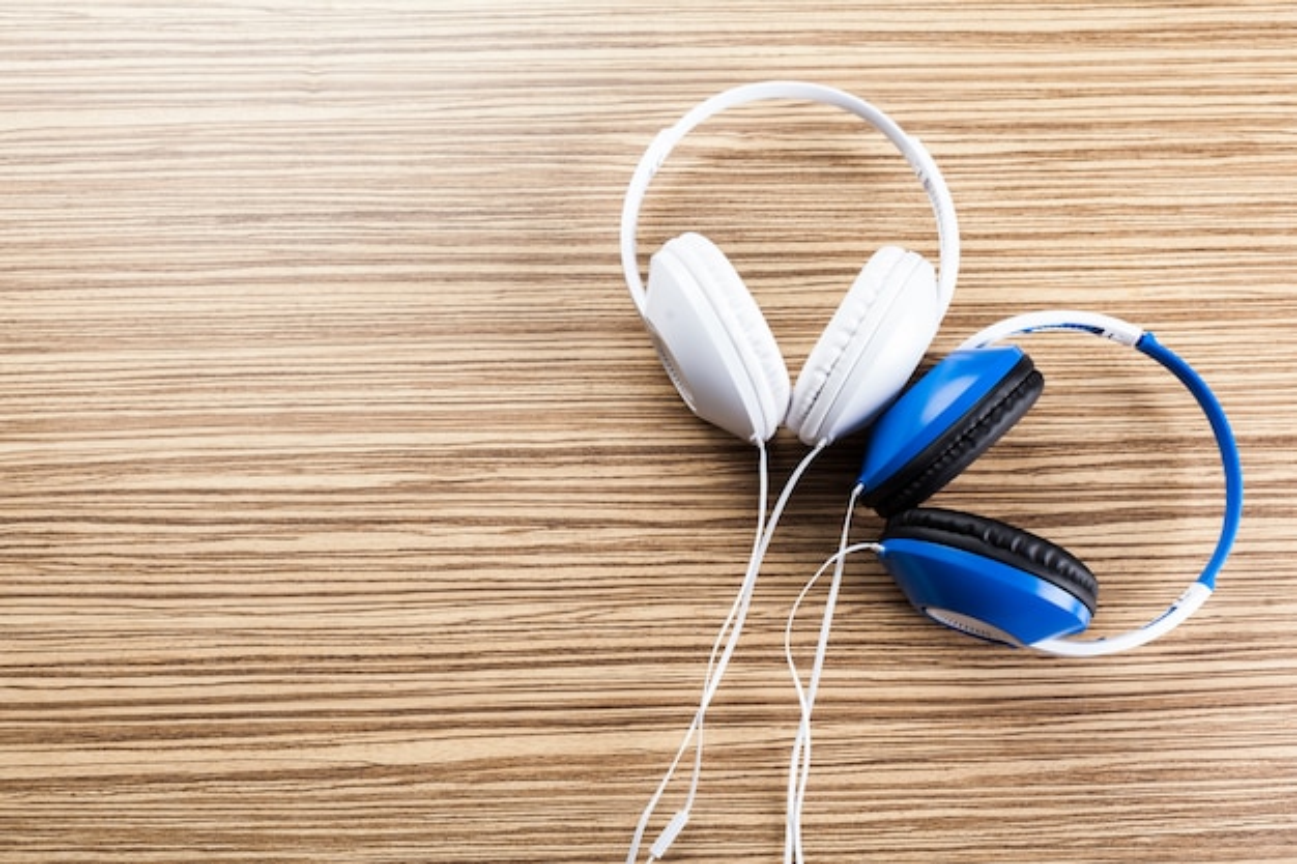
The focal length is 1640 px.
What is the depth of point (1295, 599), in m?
0.810
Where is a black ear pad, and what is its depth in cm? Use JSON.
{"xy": [997, 548], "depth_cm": 72.8}
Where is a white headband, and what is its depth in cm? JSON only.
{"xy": [792, 94], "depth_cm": 80.6}
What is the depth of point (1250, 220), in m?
0.850
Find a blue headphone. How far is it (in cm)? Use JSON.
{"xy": [987, 548], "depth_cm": 72.7}
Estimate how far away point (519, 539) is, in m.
0.806
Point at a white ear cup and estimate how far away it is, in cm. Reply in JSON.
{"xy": [715, 340], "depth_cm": 73.9}
